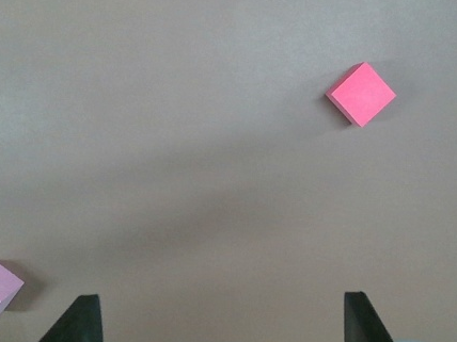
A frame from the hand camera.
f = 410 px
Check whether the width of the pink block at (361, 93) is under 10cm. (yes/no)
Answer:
yes
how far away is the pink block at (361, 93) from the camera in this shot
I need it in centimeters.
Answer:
52.6cm.
